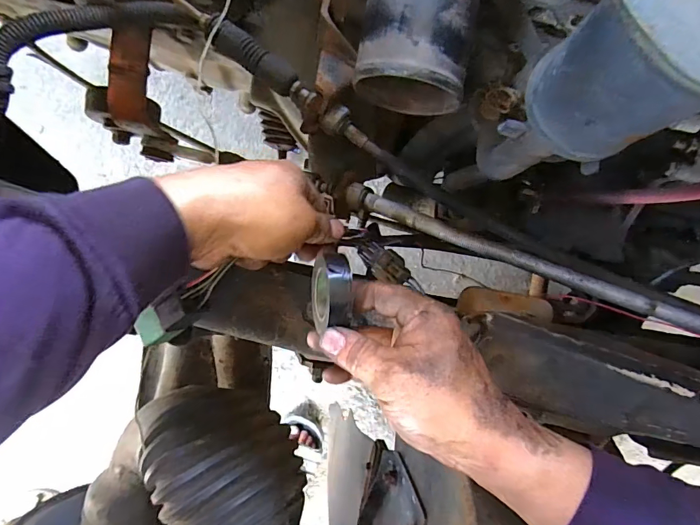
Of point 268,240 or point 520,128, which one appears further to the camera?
point 268,240

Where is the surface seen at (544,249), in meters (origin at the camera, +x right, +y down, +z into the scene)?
(0.200, -0.013, 0.414)

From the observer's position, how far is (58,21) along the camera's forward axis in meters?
0.389

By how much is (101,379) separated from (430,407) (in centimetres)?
75.3

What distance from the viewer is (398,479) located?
17.20 inches

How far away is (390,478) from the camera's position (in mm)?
452

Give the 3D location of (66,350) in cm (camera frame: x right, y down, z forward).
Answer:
(-12.7, 4.0, 20.1)

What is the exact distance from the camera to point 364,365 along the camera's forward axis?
0.261 meters

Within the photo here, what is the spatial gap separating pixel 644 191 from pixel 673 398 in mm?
164

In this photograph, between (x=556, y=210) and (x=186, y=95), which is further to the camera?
(x=186, y=95)

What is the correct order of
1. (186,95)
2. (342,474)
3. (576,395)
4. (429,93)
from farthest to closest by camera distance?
(186,95), (342,474), (576,395), (429,93)

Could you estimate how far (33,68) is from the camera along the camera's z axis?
960mm

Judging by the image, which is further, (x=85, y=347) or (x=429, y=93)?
(x=429, y=93)

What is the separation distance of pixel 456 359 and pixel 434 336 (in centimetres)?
1.9

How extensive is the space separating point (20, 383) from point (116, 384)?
2.300 feet

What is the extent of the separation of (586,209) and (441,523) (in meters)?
0.309

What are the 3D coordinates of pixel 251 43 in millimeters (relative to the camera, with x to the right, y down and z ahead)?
(-84, -190, 372)

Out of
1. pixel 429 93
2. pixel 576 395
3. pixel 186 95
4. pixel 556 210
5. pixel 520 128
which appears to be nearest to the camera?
pixel 520 128

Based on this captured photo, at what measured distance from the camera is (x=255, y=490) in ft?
1.224

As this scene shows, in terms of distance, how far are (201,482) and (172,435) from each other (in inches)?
1.83

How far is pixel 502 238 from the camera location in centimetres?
41.1

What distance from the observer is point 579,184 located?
1.255ft

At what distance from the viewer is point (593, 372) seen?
11.56 inches
